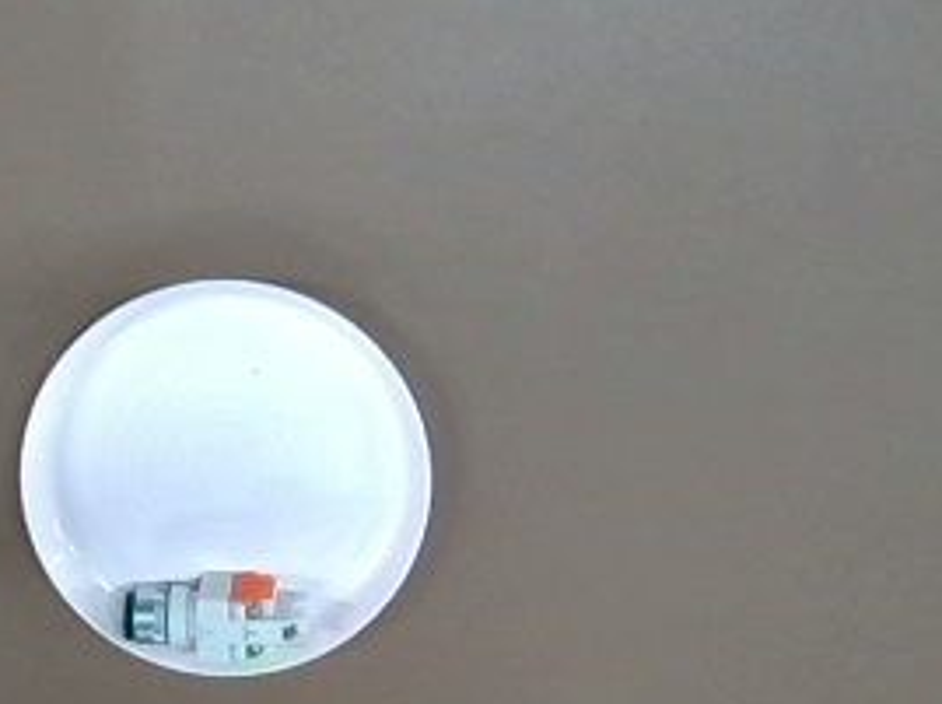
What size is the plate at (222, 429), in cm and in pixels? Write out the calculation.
True span ≈ 18.4 cm
Edge pixels: (22, 478), (428, 478)
Span in the image = 428 - 22 = 406 px
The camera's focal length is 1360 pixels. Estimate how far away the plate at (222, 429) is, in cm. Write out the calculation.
Distance = focal length × true span / span in the image = 1360 × 18.4 / 406 = 61.6 cm
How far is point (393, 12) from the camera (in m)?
0.584
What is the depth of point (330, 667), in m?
0.646
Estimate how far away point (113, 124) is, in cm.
59.7
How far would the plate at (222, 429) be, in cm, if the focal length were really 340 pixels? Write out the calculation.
Distance = focal length × true span / span in the image = 340 × 18.4 / 406 = 15.4 cm
